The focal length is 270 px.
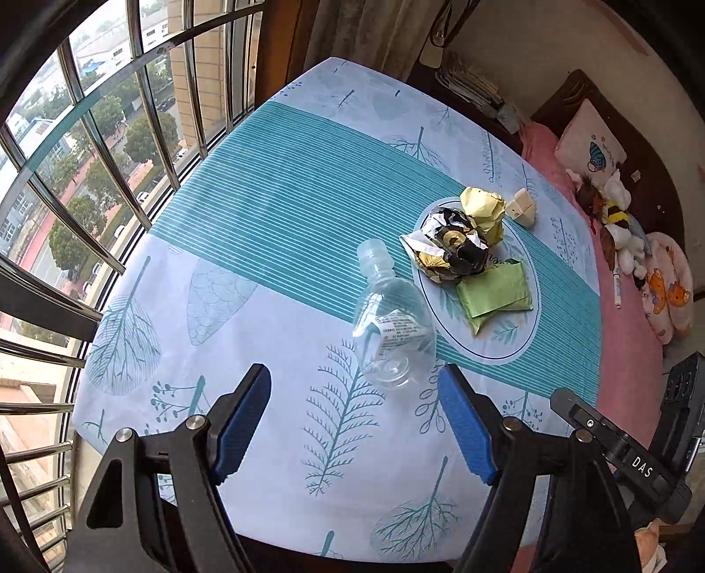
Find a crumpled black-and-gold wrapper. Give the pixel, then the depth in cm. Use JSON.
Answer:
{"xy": [454, 249], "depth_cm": 21.4}

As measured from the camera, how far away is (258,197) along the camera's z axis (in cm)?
23.0

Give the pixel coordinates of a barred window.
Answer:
(88,176)

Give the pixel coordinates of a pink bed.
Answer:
(626, 335)

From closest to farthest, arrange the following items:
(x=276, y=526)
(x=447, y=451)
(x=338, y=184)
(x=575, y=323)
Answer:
(x=276, y=526), (x=447, y=451), (x=338, y=184), (x=575, y=323)

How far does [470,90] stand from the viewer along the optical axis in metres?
0.74

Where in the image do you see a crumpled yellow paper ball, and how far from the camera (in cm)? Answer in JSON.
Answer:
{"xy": [483, 212], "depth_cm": 22.0}

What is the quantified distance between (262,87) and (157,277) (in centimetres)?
69.6

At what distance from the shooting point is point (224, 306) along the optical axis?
0.20m

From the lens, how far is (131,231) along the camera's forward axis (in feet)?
1.40

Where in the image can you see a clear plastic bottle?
(390, 331)

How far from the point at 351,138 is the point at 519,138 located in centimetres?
95.7

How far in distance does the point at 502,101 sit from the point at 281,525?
1314mm

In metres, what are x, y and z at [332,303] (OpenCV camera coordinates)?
(-0.016, 0.005, 0.220)

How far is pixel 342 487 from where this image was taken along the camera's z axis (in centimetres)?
17.8

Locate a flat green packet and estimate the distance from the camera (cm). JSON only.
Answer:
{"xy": [496, 295], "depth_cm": 24.8}

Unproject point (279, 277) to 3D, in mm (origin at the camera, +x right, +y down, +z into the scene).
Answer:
(-59, -16, 215)

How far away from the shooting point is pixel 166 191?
48.6cm

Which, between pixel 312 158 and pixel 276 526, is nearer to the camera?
pixel 276 526

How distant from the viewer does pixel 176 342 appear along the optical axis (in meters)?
0.18

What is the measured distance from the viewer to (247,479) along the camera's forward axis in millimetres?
162

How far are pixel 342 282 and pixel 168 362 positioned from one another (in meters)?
0.16

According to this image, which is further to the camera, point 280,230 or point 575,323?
point 575,323
